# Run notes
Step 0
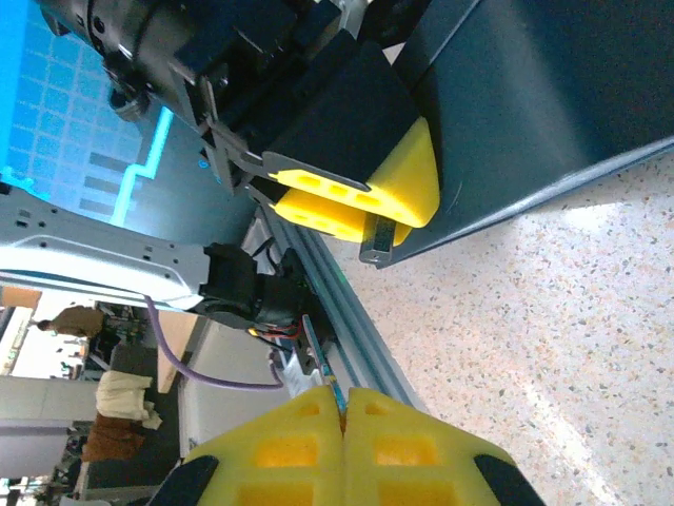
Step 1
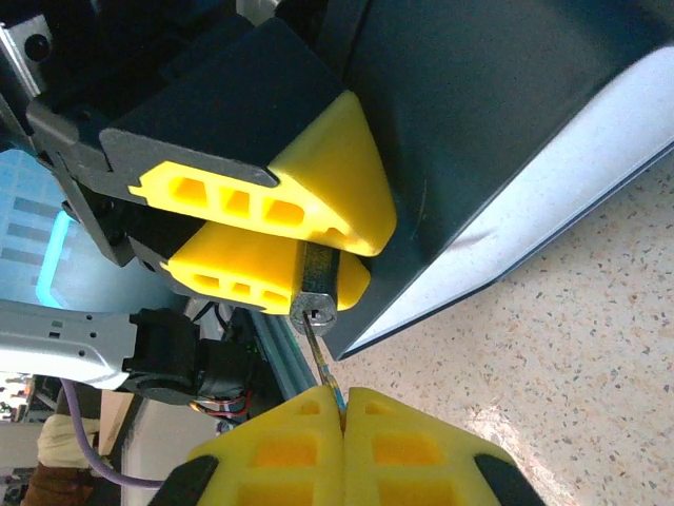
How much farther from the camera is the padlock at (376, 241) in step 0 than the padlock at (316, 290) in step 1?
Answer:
6.3 cm
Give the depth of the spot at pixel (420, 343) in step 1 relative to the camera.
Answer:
30.0 cm
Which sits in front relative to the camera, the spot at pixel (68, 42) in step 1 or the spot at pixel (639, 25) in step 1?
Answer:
The spot at pixel (639, 25) in step 1
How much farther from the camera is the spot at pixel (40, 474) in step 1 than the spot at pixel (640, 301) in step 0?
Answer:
231.3 cm
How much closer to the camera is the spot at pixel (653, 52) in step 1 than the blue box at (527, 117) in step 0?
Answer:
5.4 cm
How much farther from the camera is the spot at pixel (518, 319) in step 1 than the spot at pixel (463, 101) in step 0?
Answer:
10.3 cm
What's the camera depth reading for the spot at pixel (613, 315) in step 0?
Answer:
23.2 cm
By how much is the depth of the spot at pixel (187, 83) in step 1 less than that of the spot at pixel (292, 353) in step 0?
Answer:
45.0 cm
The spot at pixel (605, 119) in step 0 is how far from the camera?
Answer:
11.6 cm
